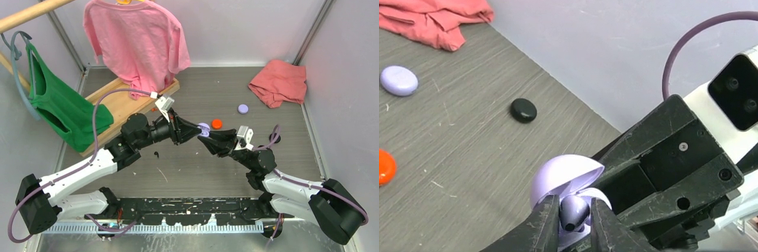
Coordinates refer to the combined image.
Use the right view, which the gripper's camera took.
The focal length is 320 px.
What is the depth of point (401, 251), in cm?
35.8
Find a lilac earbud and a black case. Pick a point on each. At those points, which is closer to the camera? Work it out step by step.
Lilac earbud: at (576, 214), depth ≈ 14.7 cm
Black case: at (523, 110), depth ≈ 56.3 cm
Comparison: 14.7 < 56.3
Answer: lilac earbud
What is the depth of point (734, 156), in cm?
21.8
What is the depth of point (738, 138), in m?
0.22
